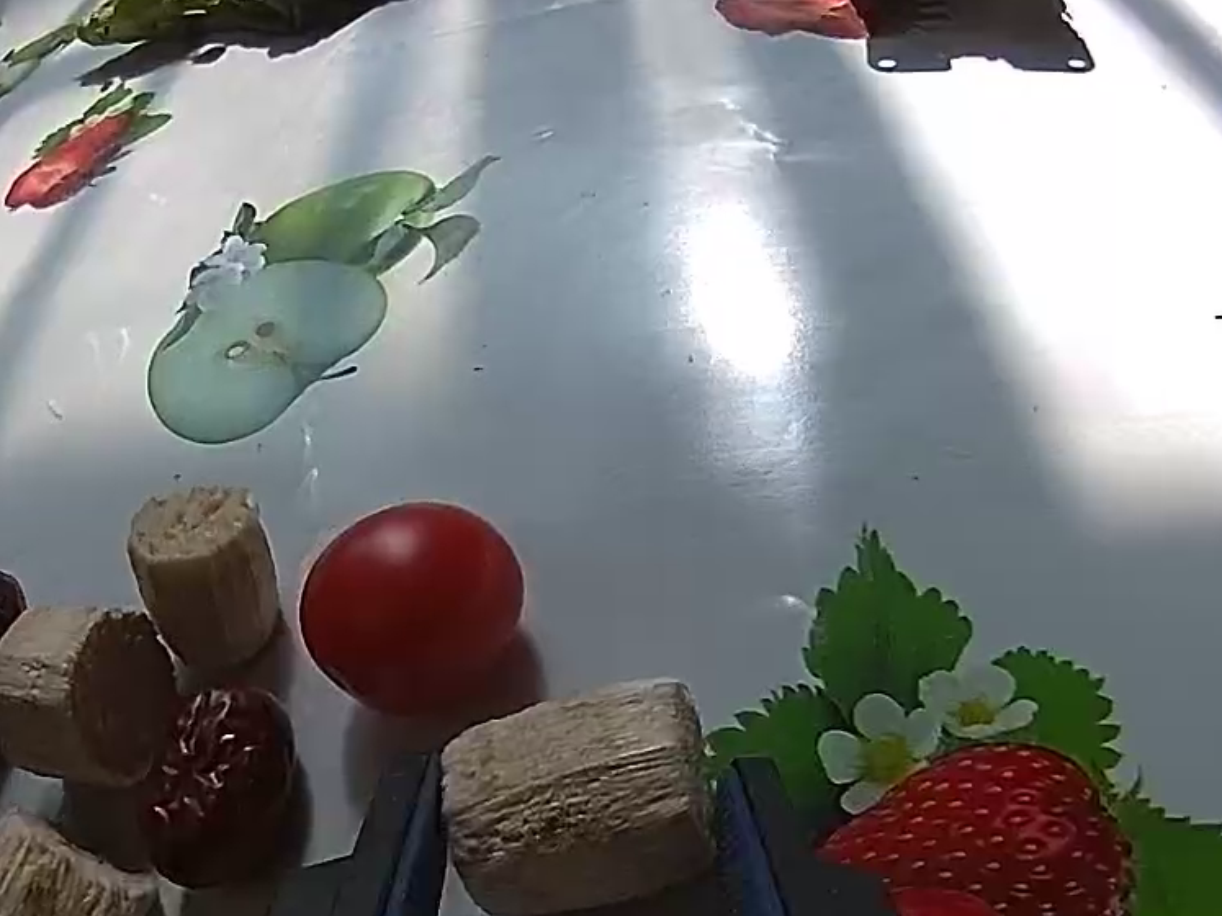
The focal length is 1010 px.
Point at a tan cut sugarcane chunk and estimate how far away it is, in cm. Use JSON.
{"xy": [579, 795], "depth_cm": 11.1}
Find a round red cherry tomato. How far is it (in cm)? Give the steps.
Pixel: (411, 607)
Edges: (298, 619), (522, 619)
Span in pixels = 522 - 298 = 224 px
Actual span: about 3.2 cm
Depth = focal length * actual span / span in pixels = 1010 * 3.2 / 224 = 14.4 cm
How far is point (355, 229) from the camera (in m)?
0.23
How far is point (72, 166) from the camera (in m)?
0.32
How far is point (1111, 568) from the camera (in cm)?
13.2
